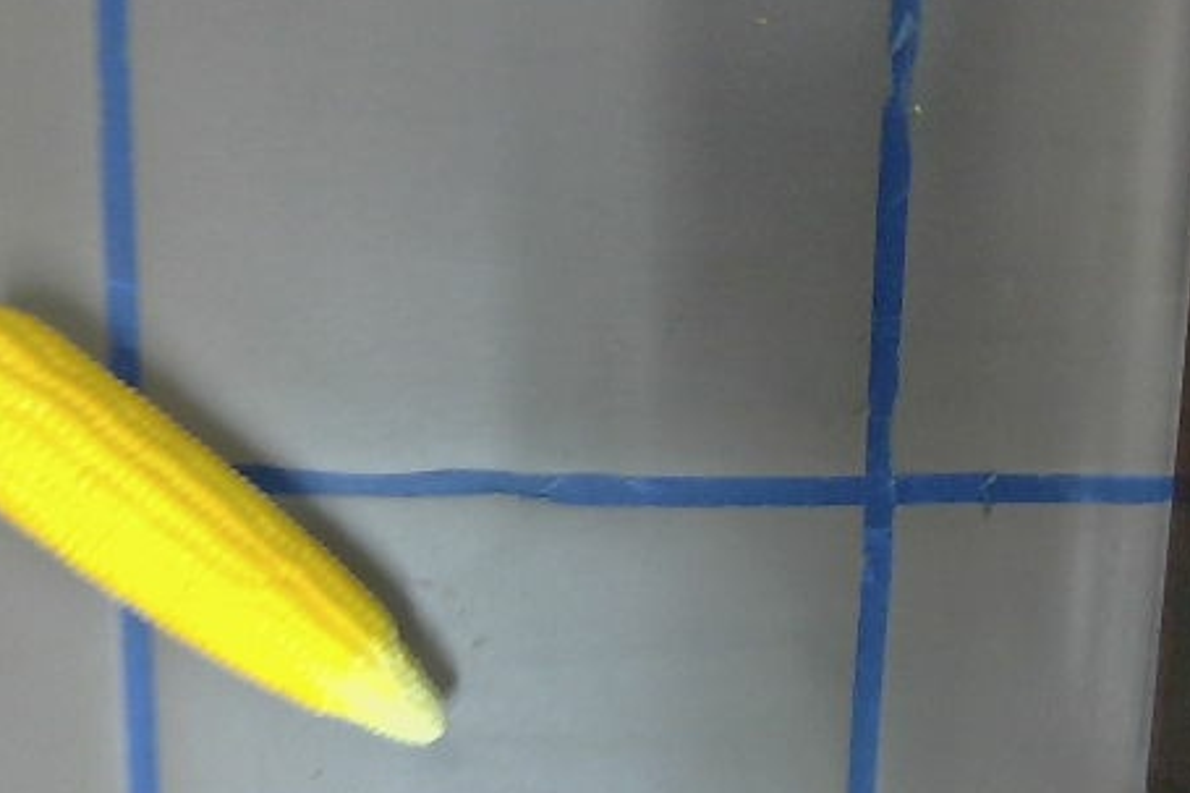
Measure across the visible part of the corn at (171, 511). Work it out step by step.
True size ~ 5.0 cm
Edge pixels: (111, 593), (213, 457)
Size in pixels = sqrt((213 - 111)**2 + (593 - 457)**2) = 170 px
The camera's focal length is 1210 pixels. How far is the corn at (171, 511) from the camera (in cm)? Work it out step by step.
Distance = focal length * true size / size in pixels = 1210 * 5.0 / 170 = 35.6 cm
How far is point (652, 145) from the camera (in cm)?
38.7
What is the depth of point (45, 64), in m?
0.372
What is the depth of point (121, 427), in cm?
35.1
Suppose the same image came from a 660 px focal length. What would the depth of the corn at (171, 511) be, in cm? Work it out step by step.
Distance = focal length * true size / size in pixels = 660 * 5.0 / 170 = 19.4 cm
